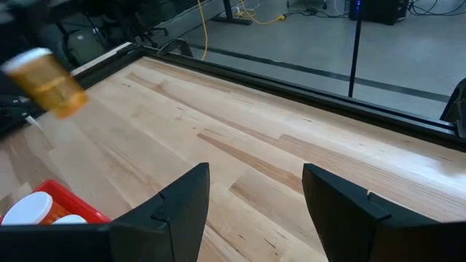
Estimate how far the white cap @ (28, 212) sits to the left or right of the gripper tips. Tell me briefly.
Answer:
Just about 224 mm to the left.
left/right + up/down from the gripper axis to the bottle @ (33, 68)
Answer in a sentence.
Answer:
The gripper should go 214 mm to the left and 32 mm up.
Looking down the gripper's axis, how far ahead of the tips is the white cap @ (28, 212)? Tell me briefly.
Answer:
Estimated 98 mm.
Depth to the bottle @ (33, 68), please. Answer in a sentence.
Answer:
It's about 232 mm away.
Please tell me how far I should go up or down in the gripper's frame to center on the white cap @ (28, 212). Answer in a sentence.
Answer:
Moving 105 mm down aligns it.
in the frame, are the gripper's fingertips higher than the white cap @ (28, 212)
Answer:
Yes.
